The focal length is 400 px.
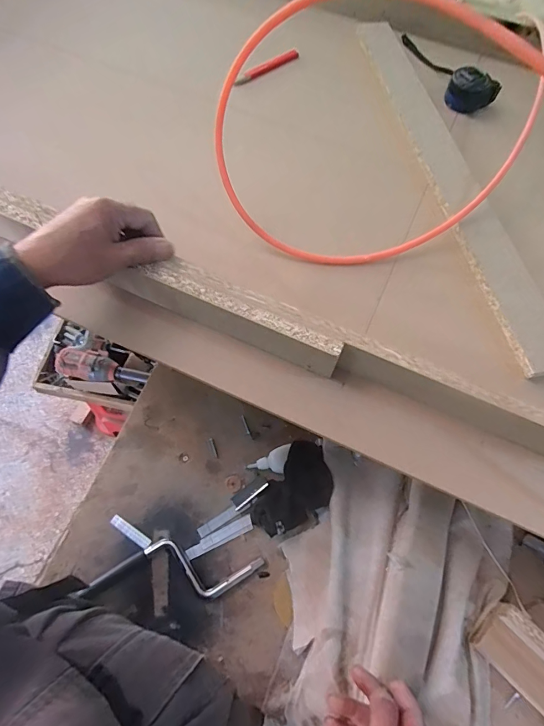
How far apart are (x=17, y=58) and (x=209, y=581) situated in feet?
3.02

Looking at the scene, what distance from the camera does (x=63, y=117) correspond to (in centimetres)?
82.7

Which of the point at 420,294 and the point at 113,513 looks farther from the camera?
the point at 113,513

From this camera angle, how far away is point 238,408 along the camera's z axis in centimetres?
63.0

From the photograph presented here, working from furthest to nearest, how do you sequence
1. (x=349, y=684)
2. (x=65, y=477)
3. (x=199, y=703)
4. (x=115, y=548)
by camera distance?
(x=65, y=477), (x=115, y=548), (x=349, y=684), (x=199, y=703)

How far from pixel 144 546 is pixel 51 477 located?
1077mm

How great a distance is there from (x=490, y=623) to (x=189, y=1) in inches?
43.71

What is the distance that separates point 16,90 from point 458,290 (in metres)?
0.84

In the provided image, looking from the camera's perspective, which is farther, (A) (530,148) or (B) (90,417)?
(B) (90,417)

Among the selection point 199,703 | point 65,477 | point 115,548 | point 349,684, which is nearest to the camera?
point 199,703

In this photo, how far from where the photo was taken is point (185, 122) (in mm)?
877

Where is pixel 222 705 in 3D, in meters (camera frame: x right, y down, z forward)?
(-0.049, 0.340, 0.399)

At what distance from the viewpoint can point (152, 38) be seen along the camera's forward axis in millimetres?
755

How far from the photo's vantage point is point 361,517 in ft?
1.82

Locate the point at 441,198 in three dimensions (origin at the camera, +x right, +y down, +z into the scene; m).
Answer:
(0.226, -0.219, 0.535)

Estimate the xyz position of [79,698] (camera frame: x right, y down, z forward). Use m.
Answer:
(-0.121, 0.212, 0.253)

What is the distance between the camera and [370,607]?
1.655ft

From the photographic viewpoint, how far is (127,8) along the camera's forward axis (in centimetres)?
78.8

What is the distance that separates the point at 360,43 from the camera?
0.67 meters

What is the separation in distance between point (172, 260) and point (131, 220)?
0.05 m

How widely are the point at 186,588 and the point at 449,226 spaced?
57.4cm

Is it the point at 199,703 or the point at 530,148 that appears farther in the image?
the point at 530,148

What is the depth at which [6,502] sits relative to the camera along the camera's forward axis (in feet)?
4.52
